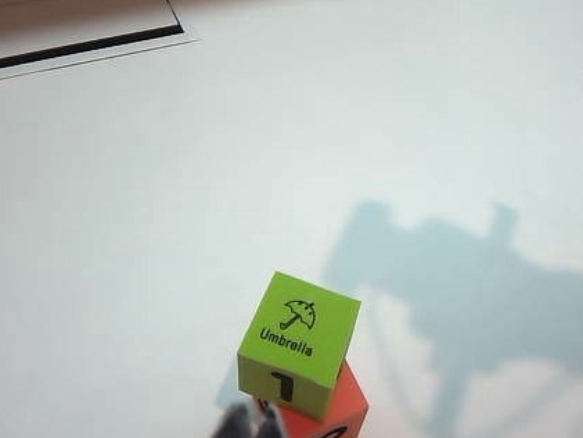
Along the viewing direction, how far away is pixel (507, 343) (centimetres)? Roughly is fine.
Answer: It's roughly 44 cm from the lens.
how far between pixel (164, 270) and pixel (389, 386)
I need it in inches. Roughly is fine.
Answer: About 7 in, straight-line.
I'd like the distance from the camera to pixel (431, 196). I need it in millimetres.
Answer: It's 520 mm away.
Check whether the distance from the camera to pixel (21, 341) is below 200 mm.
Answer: No.
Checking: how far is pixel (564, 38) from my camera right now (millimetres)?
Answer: I'd say 660 mm.
